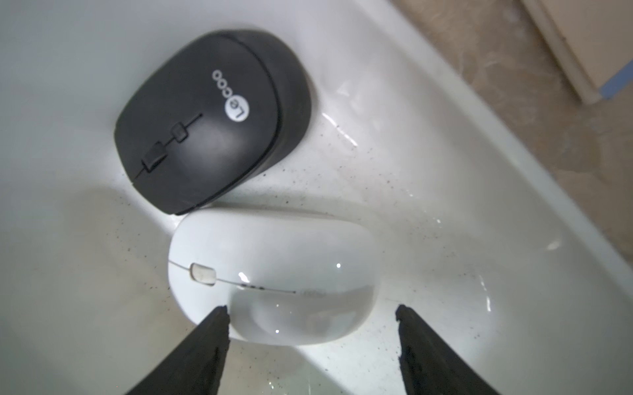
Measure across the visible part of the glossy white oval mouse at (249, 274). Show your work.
True size ≈ 10.6 cm
Opposite edges: (168, 266), (378, 289)
Size in pixels = sqrt((378 - 168)^2 + (289 - 266)^2) = 211 px
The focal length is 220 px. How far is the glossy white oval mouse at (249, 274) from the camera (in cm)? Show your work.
Depth = focal length * true size / size in pixels = 220 * 10.6 / 211 = 11.1 cm
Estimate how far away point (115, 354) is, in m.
0.101
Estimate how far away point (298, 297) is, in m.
0.100
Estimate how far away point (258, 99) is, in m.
0.094
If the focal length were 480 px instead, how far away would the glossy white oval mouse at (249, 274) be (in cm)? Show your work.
Depth = focal length * true size / size in pixels = 480 * 10.6 / 211 = 24.1 cm
